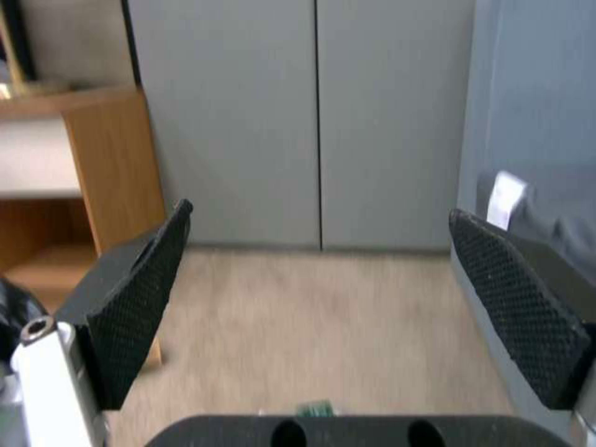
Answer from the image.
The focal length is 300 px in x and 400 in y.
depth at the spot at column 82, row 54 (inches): 36.1
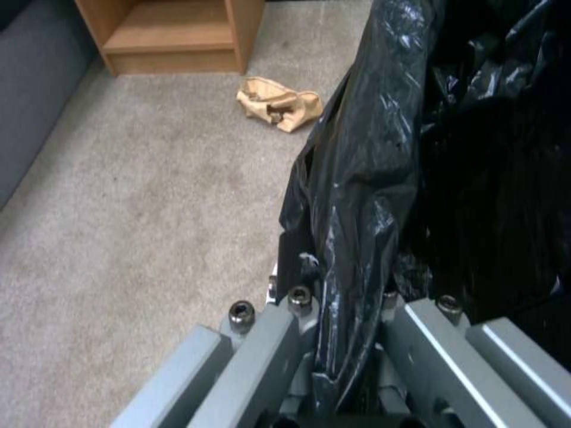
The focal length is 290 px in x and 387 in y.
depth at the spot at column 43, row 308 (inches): 19.1
